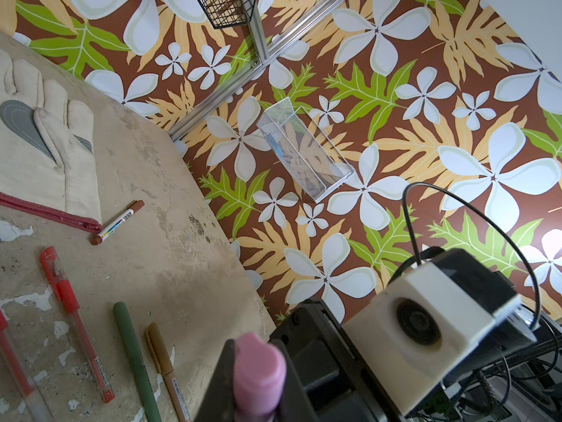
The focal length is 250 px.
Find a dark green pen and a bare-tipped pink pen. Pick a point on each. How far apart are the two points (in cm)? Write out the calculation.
Dark green pen: at (121, 314), depth ≈ 27.0 cm
Bare-tipped pink pen: at (260, 362), depth ≈ 5.9 cm
Difference across the image ≈ 16.1 cm
Depth difference = 27.0 - 5.9 = 21.1 cm
Total distance = √(difference across the image² + depth difference²) = √(16.1² + 21.1²) = 26.5 cm
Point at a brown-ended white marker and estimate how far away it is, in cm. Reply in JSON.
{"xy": [138, 204], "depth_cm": 41.1}
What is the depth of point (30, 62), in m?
0.38
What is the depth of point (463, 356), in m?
0.09
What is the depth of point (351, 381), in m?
0.13
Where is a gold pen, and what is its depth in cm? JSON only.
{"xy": [153, 336], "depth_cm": 29.3}
